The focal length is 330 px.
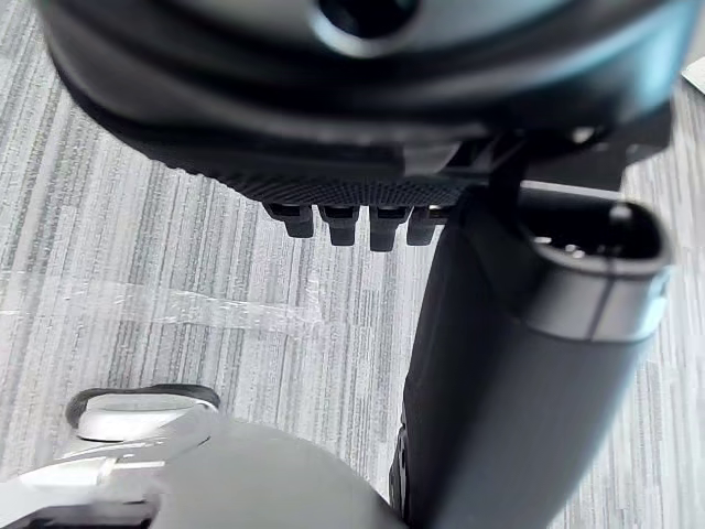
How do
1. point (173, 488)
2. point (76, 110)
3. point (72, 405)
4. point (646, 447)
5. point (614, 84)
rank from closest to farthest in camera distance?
point (614, 84)
point (173, 488)
point (72, 405)
point (76, 110)
point (646, 447)

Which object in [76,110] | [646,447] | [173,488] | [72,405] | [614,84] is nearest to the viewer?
[614,84]

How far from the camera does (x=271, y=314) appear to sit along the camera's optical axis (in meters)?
0.61

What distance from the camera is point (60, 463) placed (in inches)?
4.31

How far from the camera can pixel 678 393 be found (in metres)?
1.12

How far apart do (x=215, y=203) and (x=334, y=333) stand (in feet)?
1.07

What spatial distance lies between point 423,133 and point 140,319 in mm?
604

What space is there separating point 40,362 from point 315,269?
0.43 meters

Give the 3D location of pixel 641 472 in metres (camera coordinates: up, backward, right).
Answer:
(-0.566, -0.973, 0.825)

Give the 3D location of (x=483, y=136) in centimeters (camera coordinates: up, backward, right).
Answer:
(2.0, -4.5, 1.6)

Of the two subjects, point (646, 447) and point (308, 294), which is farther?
point (646, 447)

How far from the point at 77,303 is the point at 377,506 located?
600 millimetres

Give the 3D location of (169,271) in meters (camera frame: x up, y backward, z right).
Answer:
(0.018, -0.551, -0.328)

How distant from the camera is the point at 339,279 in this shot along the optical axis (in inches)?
26.41

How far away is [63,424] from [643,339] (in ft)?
2.14

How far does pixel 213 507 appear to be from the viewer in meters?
0.06

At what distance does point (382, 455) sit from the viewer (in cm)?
65.3

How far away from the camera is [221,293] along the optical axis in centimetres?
57.8

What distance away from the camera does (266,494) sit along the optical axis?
2.76 inches

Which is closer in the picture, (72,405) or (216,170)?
(216,170)

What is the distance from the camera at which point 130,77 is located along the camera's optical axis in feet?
0.13

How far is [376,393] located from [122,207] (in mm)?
558

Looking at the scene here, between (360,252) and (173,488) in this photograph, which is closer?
(173,488)
